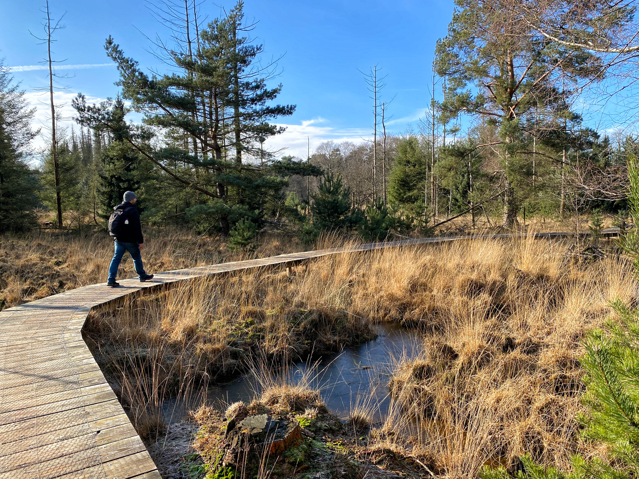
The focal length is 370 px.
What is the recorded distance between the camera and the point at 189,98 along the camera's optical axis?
1198cm

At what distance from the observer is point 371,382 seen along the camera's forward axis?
471 cm

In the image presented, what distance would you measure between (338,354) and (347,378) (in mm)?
891

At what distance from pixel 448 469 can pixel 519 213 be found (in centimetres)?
1823

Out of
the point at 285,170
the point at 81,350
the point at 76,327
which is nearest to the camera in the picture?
the point at 81,350

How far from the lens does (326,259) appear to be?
8922mm

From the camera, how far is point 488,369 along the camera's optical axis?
4.48 meters

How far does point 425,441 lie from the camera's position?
3.53m

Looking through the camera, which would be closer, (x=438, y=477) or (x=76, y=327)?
(x=438, y=477)

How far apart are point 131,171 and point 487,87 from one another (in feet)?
47.2

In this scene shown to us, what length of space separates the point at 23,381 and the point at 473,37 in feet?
51.8

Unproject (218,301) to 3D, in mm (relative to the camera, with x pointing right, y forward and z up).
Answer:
(-1794, 6559, -1103)

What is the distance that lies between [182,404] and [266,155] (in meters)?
10.8

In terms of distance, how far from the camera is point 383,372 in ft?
16.4

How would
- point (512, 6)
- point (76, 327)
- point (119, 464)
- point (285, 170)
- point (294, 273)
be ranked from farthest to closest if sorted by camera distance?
point (285, 170) → point (294, 273) → point (512, 6) → point (76, 327) → point (119, 464)

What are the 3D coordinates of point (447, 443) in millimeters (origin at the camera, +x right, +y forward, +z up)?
(1126, 3252, -1792)

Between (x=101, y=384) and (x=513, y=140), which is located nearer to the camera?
(x=101, y=384)

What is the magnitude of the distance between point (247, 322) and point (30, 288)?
4742mm

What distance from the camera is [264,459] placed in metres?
2.76

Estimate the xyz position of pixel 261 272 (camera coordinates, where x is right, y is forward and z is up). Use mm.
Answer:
(-1266, 8117, -726)

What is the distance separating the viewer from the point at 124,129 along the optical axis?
37.5ft

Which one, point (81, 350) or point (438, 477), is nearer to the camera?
point (438, 477)

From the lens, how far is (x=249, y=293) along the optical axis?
7.11 meters
